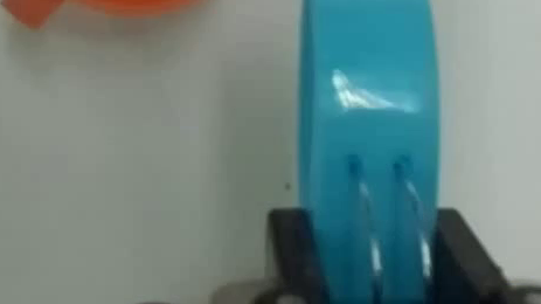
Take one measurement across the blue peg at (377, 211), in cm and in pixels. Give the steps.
Physical span: about 2.3 cm
Opposite edges: (309, 214), (434, 210)
Apparent span = sqrt((434 - 309)^2 + (214 - 210)^2) = 125 px
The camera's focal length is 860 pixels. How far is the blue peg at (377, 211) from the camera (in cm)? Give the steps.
Distance from the camera = focal length * physical span / apparent span = 860 * 2.3 / 125 = 15.8 cm
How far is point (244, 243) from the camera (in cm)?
28.0
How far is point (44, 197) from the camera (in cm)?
27.1
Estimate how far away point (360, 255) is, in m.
0.162
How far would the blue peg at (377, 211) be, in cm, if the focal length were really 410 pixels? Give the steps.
Distance from the camera = focal length * physical span / apparent span = 410 * 2.3 / 125 = 7.5 cm
